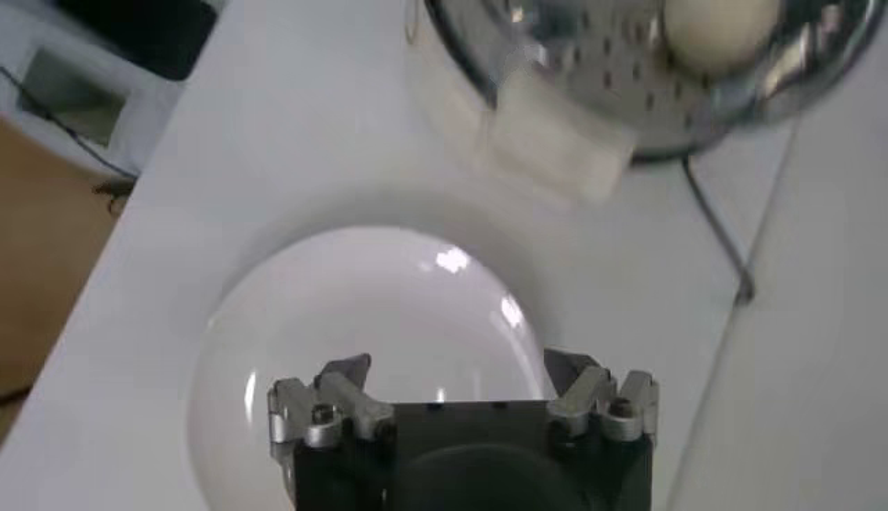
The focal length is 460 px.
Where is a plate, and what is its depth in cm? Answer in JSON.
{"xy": [375, 320], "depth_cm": 42.4}
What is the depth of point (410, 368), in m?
0.430
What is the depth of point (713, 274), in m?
0.494
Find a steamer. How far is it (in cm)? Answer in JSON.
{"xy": [652, 84], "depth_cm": 32.6}
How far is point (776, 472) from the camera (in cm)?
49.3
